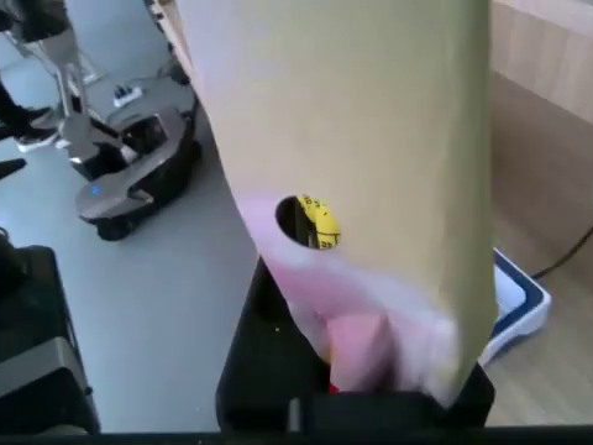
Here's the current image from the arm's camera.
point (74, 218) z-depth	1.9 m
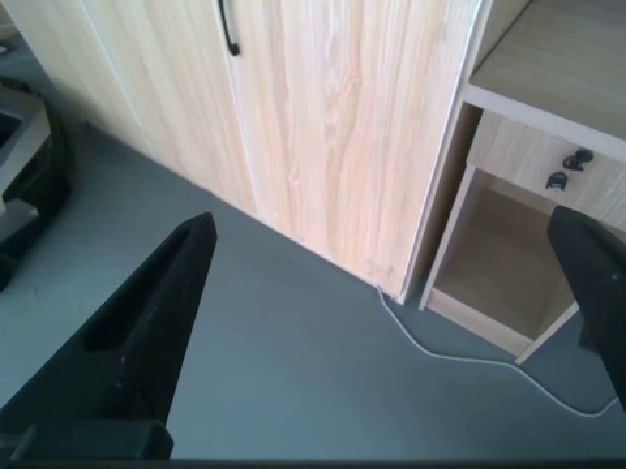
point (579, 44) z-depth	0.6 m
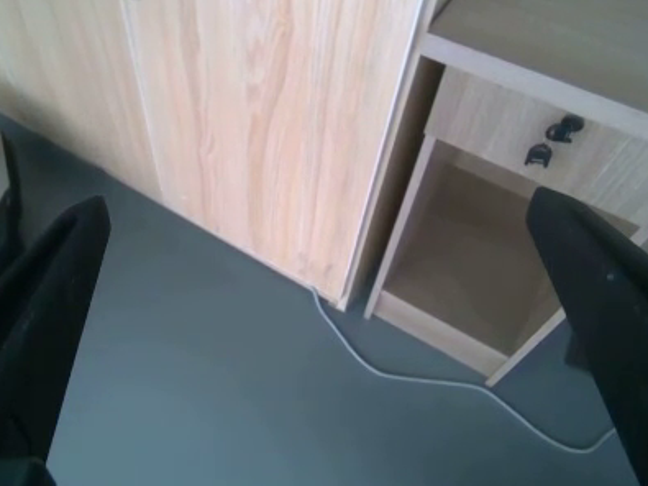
point (325, 434) z-depth	1.0 m
